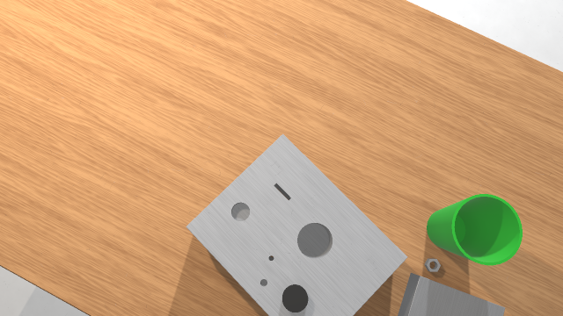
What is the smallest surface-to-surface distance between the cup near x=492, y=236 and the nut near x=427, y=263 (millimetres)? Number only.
15
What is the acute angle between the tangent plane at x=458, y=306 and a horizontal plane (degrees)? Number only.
0
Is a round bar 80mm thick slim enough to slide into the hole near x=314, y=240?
no
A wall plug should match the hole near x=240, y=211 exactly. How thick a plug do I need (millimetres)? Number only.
23
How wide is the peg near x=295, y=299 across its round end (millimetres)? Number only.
30
